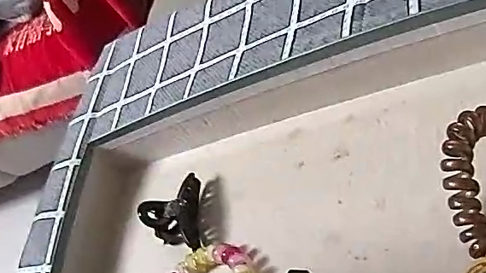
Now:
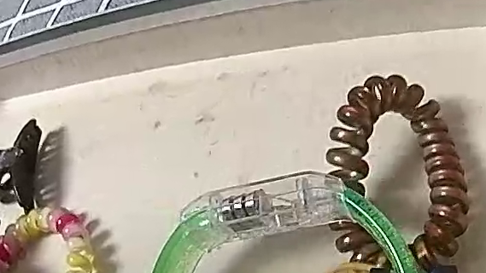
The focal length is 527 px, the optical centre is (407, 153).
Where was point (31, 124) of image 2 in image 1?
[190, 176]
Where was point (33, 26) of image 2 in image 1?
[173, 93]
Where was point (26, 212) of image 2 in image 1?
[194, 250]
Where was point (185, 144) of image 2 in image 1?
[327, 178]
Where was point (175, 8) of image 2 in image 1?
[300, 66]
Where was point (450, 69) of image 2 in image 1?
out of view
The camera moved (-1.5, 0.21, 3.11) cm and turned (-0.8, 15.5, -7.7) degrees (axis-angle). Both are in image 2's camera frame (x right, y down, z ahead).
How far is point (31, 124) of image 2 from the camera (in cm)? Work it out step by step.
Match in image 1: (190, 176)
Lens distortion: too large to triangulate
Depth by eye: about 17.7 cm
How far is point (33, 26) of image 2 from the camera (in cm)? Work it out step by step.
Match in image 1: (173, 93)
Lens distortion: too large to triangulate
Depth by eye: about 24.0 cm
